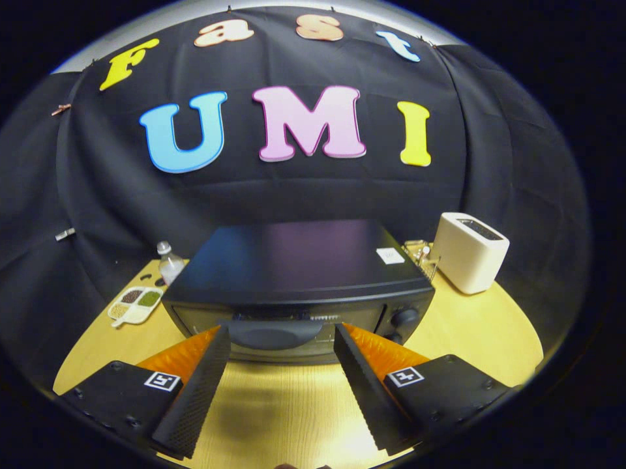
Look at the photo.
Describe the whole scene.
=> A gripper with two dark jaws and orange parts reaches toward a black oven-like appliance on a light wooden table. A divided tray and a clear bottle sit to its left, and a white appliance stands to its right. Behind the table hangs a dark curtain decorated with large colorful letters.
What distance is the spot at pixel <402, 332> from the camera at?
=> 8.8 inches
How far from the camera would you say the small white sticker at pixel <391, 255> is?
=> 11.0 inches
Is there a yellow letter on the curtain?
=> Yes, there is.
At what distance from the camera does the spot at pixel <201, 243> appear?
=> 28.6 inches
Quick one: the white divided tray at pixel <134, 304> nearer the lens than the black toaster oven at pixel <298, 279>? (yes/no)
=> No
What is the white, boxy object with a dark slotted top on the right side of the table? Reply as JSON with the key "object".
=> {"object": "toaster"}
